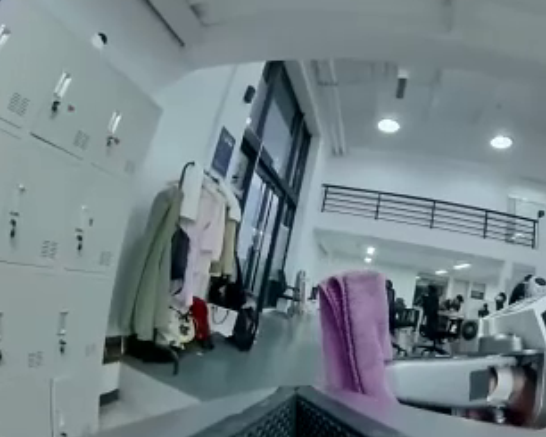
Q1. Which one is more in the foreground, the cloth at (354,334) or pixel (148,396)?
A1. The cloth at (354,334)

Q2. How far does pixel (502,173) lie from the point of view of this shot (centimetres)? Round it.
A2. 530 cm

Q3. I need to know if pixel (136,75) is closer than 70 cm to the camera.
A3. No

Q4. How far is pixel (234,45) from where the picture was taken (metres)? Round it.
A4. 1.98 m

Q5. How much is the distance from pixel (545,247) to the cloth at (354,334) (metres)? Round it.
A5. 7.84 m

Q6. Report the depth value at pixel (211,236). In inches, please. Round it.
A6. 83 in

